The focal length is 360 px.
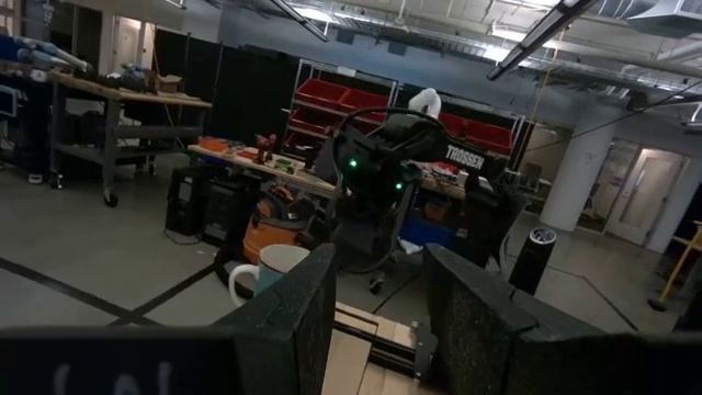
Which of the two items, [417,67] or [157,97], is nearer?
[157,97]

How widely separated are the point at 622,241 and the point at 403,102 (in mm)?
3989

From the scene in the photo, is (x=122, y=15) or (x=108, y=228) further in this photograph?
(x=122, y=15)

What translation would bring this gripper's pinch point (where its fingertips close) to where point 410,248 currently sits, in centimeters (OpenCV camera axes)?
(44.3, 35.7, 269.8)

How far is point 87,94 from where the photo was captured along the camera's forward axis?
3119 mm

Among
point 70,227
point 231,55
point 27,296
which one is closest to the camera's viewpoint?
point 27,296

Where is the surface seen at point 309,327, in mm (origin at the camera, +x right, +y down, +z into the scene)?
(-8, 24, 68)

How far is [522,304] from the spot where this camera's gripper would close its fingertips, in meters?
0.048

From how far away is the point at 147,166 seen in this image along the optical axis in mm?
4036

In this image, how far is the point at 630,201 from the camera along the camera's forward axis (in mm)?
5092

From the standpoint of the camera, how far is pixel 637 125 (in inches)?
192.53

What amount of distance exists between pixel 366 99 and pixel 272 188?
2.024 m

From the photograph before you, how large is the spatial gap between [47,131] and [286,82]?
234.1 cm

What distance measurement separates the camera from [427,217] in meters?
2.953

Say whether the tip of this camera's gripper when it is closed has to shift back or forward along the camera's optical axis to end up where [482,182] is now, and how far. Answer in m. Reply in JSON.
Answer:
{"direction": "forward", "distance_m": 0.522}

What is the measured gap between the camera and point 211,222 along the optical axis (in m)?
2.886

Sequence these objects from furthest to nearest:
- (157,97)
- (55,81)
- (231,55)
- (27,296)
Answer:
(231,55), (157,97), (55,81), (27,296)

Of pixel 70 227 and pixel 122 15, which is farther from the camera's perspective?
pixel 122 15

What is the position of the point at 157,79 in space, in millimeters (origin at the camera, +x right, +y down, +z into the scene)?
(-1960, -1213, 3526)

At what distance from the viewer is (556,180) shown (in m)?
5.094

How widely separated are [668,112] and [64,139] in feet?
23.319

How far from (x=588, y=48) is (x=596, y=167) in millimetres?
1839

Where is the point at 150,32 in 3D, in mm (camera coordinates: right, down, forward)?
(-2597, -2159, 4511)

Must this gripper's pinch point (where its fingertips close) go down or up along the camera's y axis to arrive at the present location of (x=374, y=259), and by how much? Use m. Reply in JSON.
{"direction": "down", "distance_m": 0.055}

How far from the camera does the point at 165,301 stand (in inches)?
82.44

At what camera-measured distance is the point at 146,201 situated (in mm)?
3369

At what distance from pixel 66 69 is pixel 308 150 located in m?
2.142
